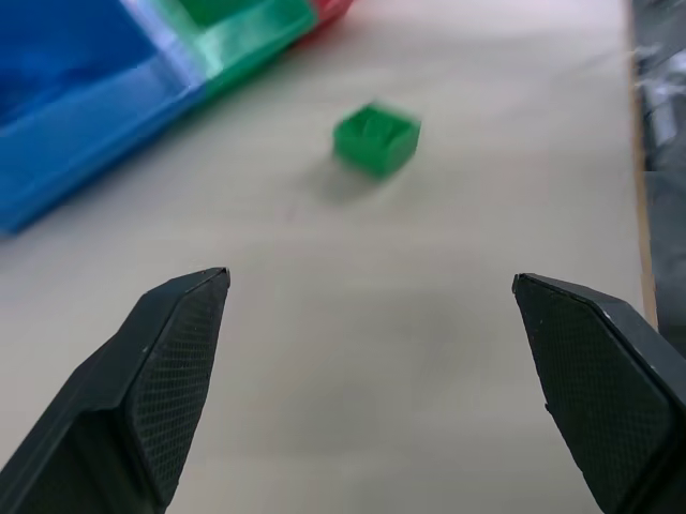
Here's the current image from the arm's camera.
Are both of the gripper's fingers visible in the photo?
Yes, both are visible.
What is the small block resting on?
The small block is resting on a pale, flat surface.
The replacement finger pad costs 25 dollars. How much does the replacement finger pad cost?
The replacement finger pad costs 25 dollars.
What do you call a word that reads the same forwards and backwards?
A palindrome
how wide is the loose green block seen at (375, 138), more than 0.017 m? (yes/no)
yes
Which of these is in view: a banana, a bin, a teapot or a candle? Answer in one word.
Bin
